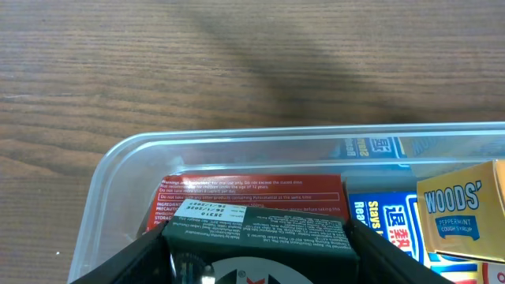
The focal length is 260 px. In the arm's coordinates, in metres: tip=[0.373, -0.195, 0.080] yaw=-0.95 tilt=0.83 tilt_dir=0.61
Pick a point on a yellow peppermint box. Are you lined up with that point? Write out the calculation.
Yellow peppermint box: pixel (460, 196)
Spot straight below the gripper: (252, 233)
Offset right in the picture ≈ 0.098 m
Offset up in the picture ≈ 0.018 m
Picture right, in the arm's axes = (cos(yaw), sin(yaw)) = (cos(-0.95), sin(-0.95)) = (0.582, -0.813)
Picture up, in the arm's axes = (-sin(yaw), cos(yaw)) = (0.813, 0.582)
Move = offset right · picture right + offset up · picture up = 0.098 · (0.582, -0.813) + 0.018 · (0.813, 0.582) = (0.072, -0.069) m
Target = tip + move = (0.373, -0.195) + (0.072, -0.069) = (0.445, -0.264) m
Length of the move = √(0.072² + (-0.069)²) = 0.100 m
Lined up (within 0.02 m)? 0.100 ≥ 0.02, so no
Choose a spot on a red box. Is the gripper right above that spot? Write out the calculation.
Red box: pixel (309, 193)
Spot straight below the gripper: (252, 233)
Offset right in the picture ≈ 0.024 m
Offset up in the picture ≈ 0.017 m
Picture right, in the arm's axes = (cos(yaw), sin(yaw)) = (cos(-0.95), sin(-0.95)) = (0.582, -0.813)
Picture up, in the arm's axes = (-sin(yaw), cos(yaw)) = (0.813, 0.582)
Move = offset right · picture right + offset up · picture up = 0.024 · (0.582, -0.813) + 0.017 · (0.813, 0.582) = (0.028, -0.010) m
Target = tip + move = (0.373, -0.195) + (0.028, -0.010) = (0.401, -0.205) m
Length of the move = √(0.028² + (-0.010)²) = 0.030 m
Lined up (within 0.02 m)? 0.030 ≥ 0.02, so no
